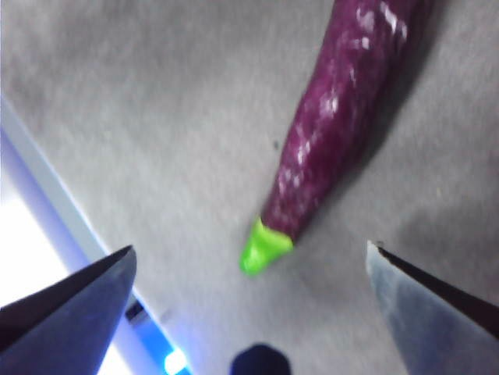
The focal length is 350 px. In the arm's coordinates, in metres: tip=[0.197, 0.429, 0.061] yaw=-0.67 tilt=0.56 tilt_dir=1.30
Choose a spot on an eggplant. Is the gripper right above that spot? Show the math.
Eggplant: pixel (343, 109)
Where the gripper would land: (268, 251)
Offset right in the picture ≈ 0.035 m
Offset up in the picture ≈ 0.059 m
Picture right, in the arm's axes = (cos(yaw), sin(yaw)) = (cos(-0.67), sin(-0.67)) = (0.784, -0.621)
Picture up, in the arm's axes = (-sin(yaw), cos(yaw)) = (0.621, 0.784)
Move = offset right * picture right + offset up * picture up = 0.035 * (0.784, -0.621) + 0.059 * (0.621, 0.784) = (0.064, 0.025) m
New position = tip + move = (0.197, 0.429) + (0.064, 0.025) = (0.261, 0.454) m
Distance to move = sqrt(0.064^2 + 0.025^2) = 0.069 m
Lined up (within 0.02 m)? 0.069 >= 0.02, so no
